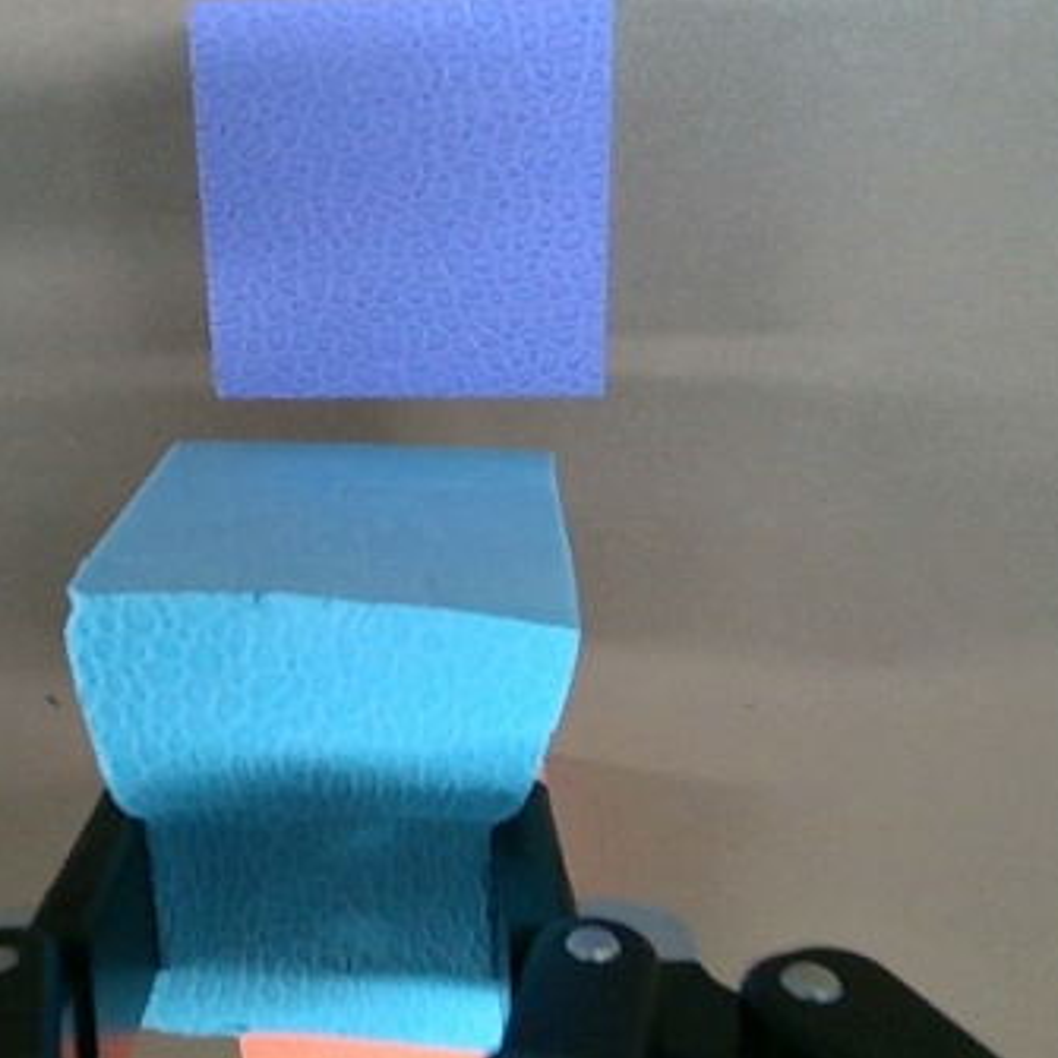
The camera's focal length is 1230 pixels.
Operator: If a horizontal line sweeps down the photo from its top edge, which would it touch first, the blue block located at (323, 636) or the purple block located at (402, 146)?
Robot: The purple block
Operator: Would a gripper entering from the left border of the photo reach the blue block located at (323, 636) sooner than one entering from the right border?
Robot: Yes
